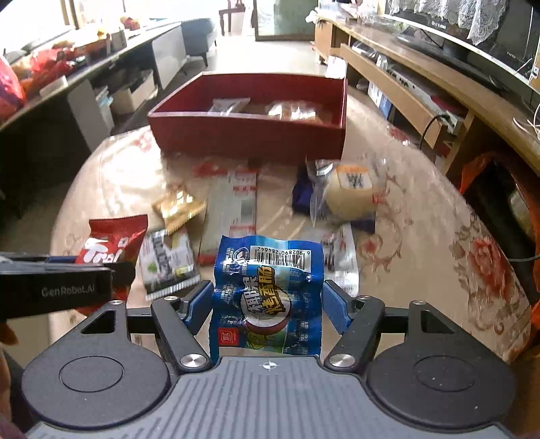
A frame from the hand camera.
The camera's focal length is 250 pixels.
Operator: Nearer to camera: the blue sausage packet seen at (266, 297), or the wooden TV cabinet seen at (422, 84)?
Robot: The blue sausage packet
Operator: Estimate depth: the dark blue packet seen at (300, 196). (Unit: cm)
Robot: Approx. 28.2 cm
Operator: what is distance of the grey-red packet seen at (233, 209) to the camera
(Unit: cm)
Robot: Approx. 27.3 cm
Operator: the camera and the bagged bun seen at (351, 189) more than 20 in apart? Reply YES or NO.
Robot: NO
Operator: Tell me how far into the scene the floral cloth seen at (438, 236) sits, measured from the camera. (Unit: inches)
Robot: Approx. 9.9 in
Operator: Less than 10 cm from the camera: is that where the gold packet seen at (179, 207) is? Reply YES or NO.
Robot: NO
